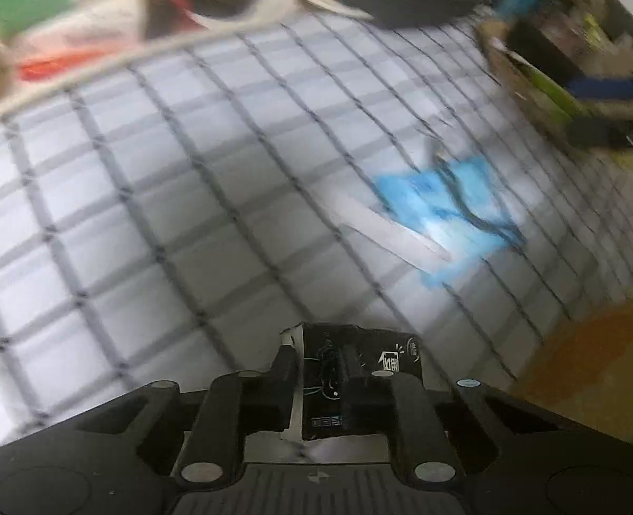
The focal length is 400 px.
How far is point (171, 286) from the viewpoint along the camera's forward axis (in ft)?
0.598

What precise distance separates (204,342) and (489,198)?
230mm

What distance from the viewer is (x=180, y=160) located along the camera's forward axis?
211 millimetres

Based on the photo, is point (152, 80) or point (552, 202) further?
point (552, 202)

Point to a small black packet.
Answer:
(363, 352)

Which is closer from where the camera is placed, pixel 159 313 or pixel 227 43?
pixel 159 313

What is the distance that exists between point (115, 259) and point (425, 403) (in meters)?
0.158

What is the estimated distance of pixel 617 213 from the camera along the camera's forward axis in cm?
41.2

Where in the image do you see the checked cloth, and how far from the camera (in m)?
(109, 209), 0.184 m

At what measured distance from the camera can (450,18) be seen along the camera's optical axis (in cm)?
39.0

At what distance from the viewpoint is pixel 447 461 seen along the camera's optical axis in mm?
61

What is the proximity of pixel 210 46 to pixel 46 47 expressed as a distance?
124mm

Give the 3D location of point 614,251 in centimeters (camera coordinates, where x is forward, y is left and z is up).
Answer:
(36.6, -35.2, 0.9)

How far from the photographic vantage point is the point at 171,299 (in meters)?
0.180

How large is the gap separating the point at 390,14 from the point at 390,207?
0.717ft

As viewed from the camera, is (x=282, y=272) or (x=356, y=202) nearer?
(x=282, y=272)

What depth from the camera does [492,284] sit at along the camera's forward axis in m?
0.263

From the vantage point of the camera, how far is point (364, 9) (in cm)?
32.9

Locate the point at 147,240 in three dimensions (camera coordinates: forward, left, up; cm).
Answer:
(18.6, 8.5, 0.9)
